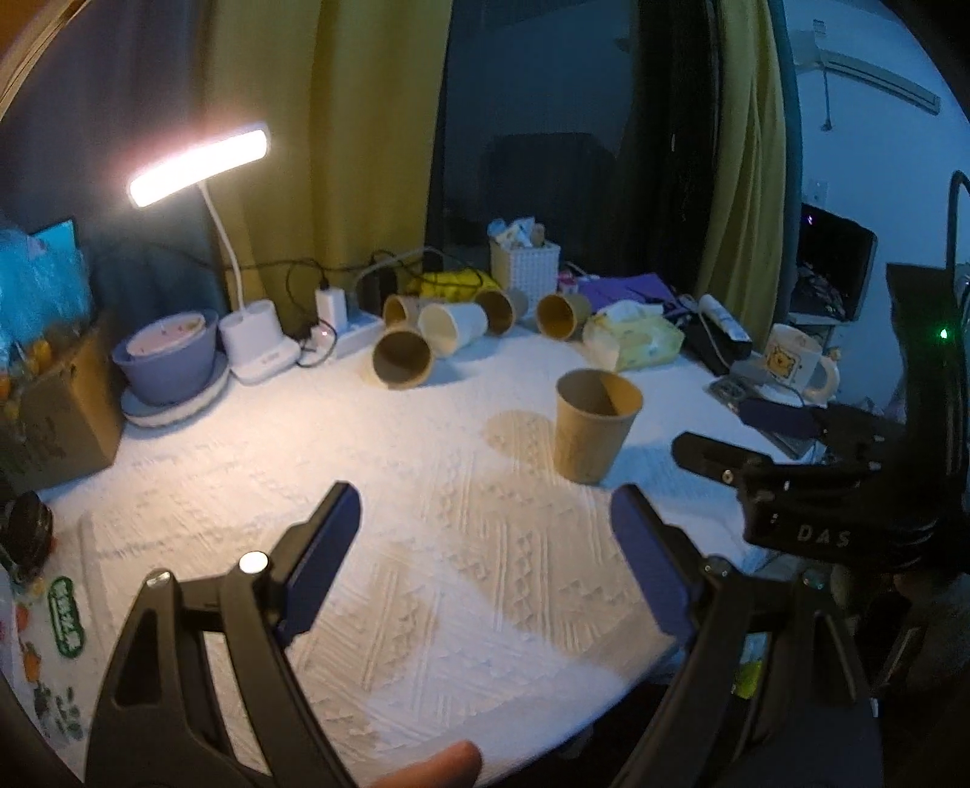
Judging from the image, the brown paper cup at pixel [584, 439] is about 9.8 cm long.
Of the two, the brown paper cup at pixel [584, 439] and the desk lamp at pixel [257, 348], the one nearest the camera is the brown paper cup.
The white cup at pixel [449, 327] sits 46.0 cm from the camera.
